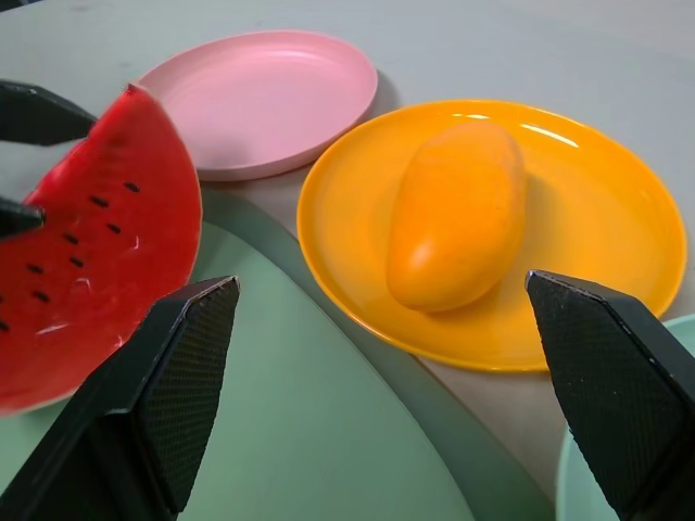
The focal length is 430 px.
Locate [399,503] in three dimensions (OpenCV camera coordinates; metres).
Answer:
(0.022, 0.092, 0.160)

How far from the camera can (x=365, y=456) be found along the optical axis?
0.172 meters

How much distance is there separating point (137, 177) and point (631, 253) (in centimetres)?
23.8

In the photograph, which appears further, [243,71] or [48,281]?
[243,71]

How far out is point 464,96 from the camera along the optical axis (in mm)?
328

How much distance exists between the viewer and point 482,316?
0.668 feet

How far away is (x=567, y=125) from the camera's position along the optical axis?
0.854 feet

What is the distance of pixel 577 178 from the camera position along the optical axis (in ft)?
0.828

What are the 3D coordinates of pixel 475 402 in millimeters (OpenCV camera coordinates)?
(56, 60, 181)

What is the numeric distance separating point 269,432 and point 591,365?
0.141 m

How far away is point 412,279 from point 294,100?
0.223 metres

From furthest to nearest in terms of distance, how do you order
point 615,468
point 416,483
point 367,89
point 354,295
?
point 367,89 > point 354,295 > point 416,483 > point 615,468

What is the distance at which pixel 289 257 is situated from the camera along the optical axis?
0.238 meters

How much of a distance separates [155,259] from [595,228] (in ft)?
0.740

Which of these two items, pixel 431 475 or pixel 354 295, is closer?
pixel 431 475

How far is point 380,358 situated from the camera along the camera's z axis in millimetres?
197

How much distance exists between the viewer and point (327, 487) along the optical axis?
0.166 metres

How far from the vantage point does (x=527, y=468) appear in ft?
0.536

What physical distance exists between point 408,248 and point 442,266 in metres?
0.016

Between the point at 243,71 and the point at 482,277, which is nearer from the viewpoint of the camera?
the point at 482,277

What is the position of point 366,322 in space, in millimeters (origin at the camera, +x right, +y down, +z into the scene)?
(11, 28, 193)

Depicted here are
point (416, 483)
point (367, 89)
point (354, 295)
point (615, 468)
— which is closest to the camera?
point (615, 468)
